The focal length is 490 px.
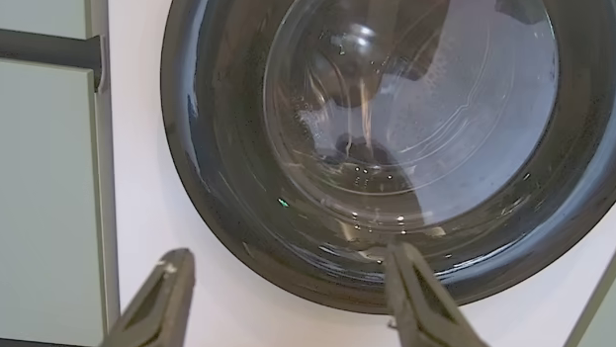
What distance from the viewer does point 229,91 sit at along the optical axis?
481 mm

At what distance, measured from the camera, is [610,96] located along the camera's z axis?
480 mm

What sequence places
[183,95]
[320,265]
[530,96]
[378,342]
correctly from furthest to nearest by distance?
[378,342] > [320,265] > [530,96] > [183,95]

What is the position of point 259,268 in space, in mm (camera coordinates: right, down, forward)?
(-56, 109, 549)

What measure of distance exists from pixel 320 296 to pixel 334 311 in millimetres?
63

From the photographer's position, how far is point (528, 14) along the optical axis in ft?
1.547

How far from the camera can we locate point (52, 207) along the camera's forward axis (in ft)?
1.813

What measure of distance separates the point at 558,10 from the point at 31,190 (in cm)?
58.2

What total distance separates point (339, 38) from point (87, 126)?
10.94 inches

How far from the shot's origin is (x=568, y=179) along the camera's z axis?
517mm

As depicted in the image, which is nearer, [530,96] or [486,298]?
[530,96]

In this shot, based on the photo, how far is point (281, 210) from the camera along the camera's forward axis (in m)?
0.541

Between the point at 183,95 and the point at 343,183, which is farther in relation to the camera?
the point at 343,183

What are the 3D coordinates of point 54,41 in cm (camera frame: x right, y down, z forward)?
(-24.7, -12.9, 47.2)

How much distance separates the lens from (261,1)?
44.6cm

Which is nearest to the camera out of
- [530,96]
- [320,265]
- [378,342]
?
[530,96]

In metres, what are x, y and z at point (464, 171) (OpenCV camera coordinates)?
(0.177, -0.002, 0.551)

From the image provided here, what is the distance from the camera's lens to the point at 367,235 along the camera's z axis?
0.561 m

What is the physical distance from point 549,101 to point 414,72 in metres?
0.141

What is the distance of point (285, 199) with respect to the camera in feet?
1.778

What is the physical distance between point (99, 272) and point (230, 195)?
218 millimetres

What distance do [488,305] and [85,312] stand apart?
53.0 cm

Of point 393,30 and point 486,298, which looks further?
point 486,298
